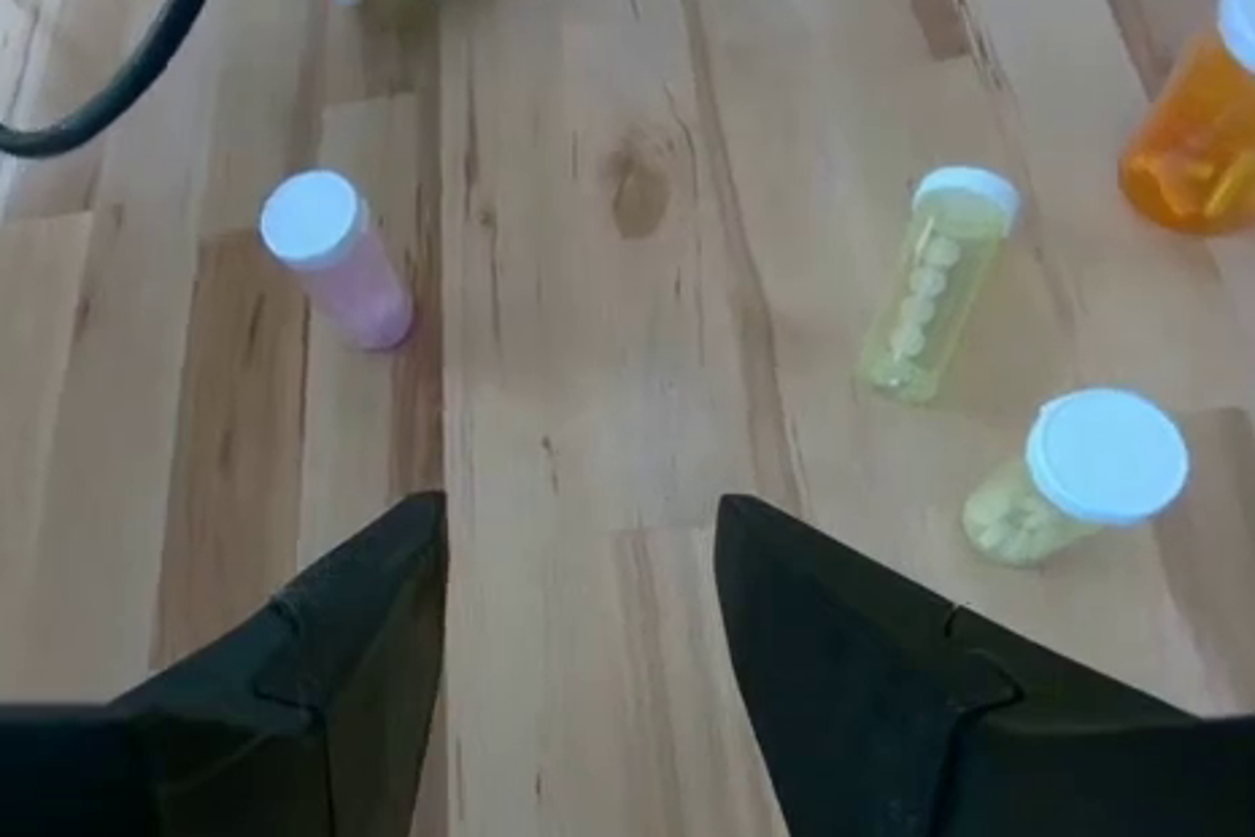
**Question:** Edge to edge, how wide is the small pink bottle? (in cm)
**Answer:** roughly 2.4 cm

**Question:** From the camera, how far is the small white cap at pixel (1110, 457)? (in cm)
**Answer:** roughly 16.5 cm

**Question:** In the actual world, the small white cap at pixel (1110, 457) is how far from the small pink bottle at pixel (317, 225)? (in cm)
**Answer:** roughly 18.1 cm

